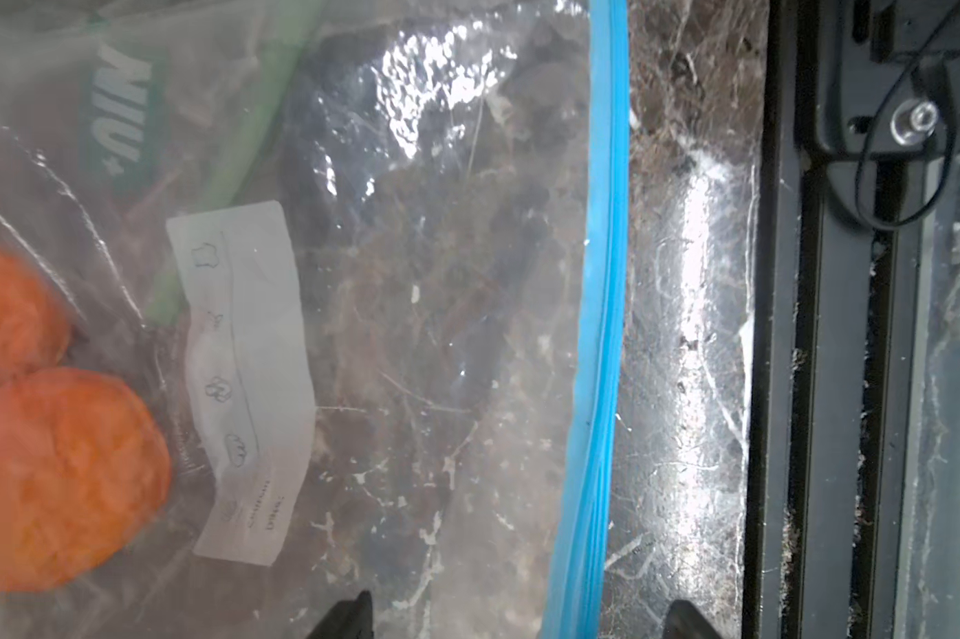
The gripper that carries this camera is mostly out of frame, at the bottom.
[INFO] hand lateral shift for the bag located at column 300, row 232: Left by 0.09 m.
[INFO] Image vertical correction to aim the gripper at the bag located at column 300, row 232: Up.
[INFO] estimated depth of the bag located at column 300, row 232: 0.20 m.
